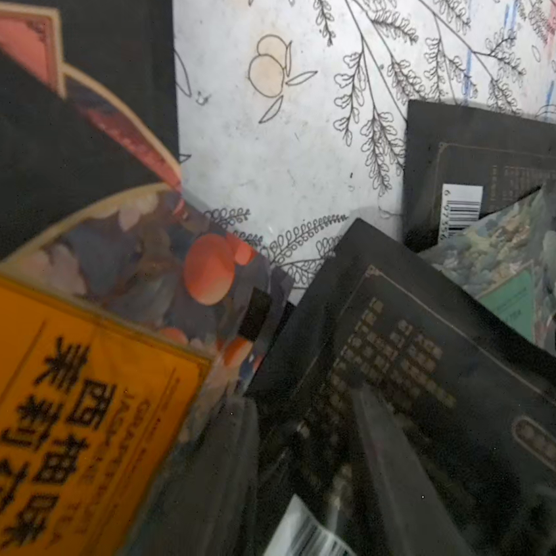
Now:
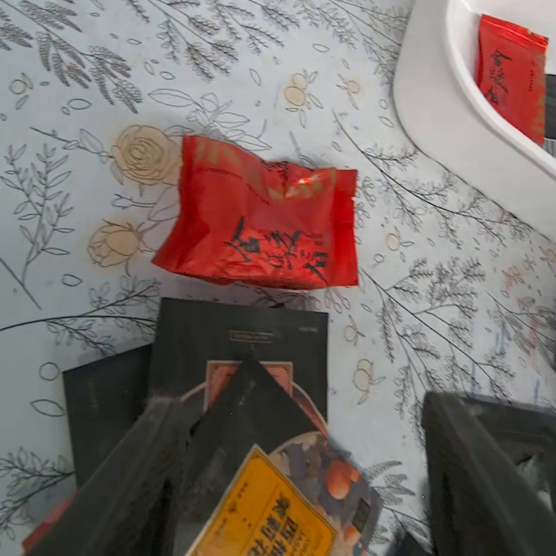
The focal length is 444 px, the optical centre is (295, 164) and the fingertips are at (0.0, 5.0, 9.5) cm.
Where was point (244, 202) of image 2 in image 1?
out of view
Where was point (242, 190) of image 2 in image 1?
out of view
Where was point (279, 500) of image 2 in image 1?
[56, 355]
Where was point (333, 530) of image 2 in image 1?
[203, 359]
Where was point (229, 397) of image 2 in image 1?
out of view
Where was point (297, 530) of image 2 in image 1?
[114, 396]
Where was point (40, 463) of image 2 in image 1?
out of view
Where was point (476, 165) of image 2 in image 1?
out of view
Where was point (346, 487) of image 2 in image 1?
[226, 279]
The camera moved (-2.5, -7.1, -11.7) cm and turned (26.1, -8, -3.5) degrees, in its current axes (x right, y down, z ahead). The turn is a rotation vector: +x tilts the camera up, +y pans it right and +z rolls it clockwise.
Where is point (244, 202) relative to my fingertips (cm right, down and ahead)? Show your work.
In image 1: out of view, so can't triangulate
Depth ≈ 18.8 cm
Right of the camera = (x − centre x) × depth ÷ focal length = (244 − 295) × 18.8 ÷ 444 = -2.2 cm
Down from the camera = (y − centre y) × depth ÷ focal length = (202 − 164) × 18.8 ÷ 444 = 1.6 cm
Offset = (right, down, depth) − fingertips = (-2.2, 1.6, 18.8) − (0.0, 5.0, 9.5) = (-2.2, -3.4, 9.3) cm
Between the fingers? no
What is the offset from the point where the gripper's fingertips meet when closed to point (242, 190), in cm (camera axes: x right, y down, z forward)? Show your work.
In image 1: out of view, so can't triangulate
Depth ≈ 19.0 cm
Right of the camera = (x − centre x) × depth ÷ focal length = (242 − 295) × 19.0 ÷ 444 = -2.3 cm
Down from the camera = (y − centre y) × depth ÷ focal length = (190 − 164) × 19.0 ÷ 444 = 1.1 cm
Offset = (right, down, depth) − fingertips = (-2.3, 1.1, 19.0) − (0.0, 5.0, 9.5) = (-2.3, -3.9, 9.5) cm
Between the fingers? no
